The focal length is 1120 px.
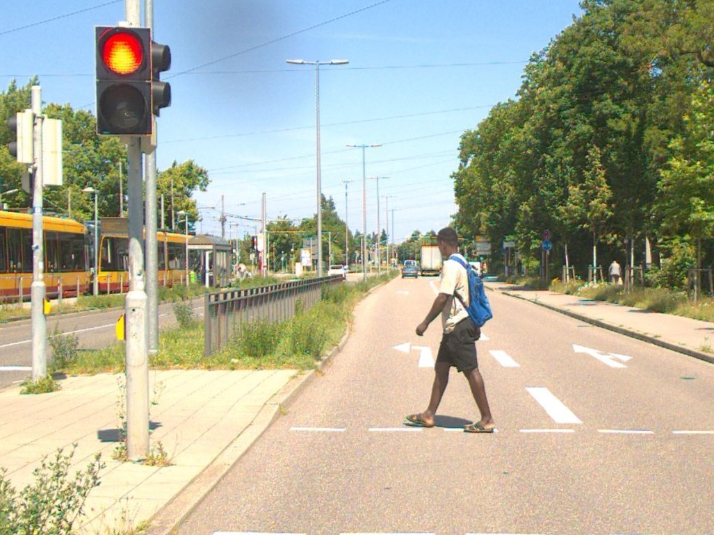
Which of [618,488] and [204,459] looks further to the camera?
[204,459]

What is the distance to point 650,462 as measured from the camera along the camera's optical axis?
8.59m

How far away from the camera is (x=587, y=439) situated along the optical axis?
378 inches

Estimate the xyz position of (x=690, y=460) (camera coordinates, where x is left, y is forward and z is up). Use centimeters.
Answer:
(-259, 858, -143)

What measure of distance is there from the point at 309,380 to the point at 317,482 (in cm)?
609

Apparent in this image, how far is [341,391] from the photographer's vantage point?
13.3 m

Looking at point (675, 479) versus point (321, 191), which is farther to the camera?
point (321, 191)

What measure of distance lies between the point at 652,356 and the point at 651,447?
9.37m

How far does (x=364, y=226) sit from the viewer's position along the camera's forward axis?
71.7 metres

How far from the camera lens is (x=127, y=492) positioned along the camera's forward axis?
7.23 m

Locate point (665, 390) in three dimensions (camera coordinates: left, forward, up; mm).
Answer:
(-3731, 13357, -1417)

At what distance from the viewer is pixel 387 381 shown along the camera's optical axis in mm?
14471

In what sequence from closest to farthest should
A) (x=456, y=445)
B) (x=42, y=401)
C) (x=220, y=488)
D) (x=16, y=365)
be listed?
(x=220, y=488) → (x=456, y=445) → (x=42, y=401) → (x=16, y=365)

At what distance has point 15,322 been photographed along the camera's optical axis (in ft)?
104

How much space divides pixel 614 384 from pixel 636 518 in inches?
293

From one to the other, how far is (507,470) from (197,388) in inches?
207

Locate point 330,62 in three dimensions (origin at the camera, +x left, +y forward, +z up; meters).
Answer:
(0.98, 42.31, 7.34)

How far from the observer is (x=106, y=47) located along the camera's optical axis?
8.00 m

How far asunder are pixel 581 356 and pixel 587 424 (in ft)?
26.2

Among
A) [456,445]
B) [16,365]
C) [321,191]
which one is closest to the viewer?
[456,445]

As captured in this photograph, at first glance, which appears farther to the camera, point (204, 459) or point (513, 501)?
point (204, 459)

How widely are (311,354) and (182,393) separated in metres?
4.23

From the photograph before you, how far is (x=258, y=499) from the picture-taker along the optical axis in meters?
7.23
